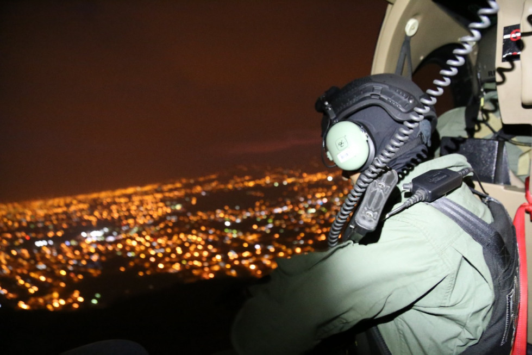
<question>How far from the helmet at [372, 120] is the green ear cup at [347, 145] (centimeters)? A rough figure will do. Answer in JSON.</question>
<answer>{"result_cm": 10}</answer>
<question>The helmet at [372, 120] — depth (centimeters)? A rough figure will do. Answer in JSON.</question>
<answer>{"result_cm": 77}</answer>
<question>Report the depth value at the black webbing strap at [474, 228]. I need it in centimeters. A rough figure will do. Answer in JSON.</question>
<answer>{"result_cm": 60}</answer>
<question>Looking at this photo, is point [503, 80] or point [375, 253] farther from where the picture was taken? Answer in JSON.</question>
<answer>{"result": "point [503, 80]"}</answer>
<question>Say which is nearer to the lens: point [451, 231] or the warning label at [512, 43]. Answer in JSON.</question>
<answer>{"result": "point [451, 231]"}</answer>
